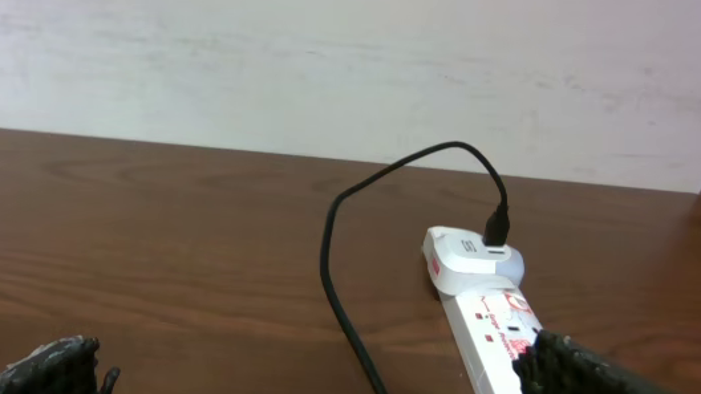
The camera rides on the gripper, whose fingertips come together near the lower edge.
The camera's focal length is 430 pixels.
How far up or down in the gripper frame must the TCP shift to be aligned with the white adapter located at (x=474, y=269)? down 10.1 centimetres
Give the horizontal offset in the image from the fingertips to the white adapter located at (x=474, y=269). right 13.1 centimetres
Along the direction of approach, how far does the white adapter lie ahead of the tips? 21.3 centimetres
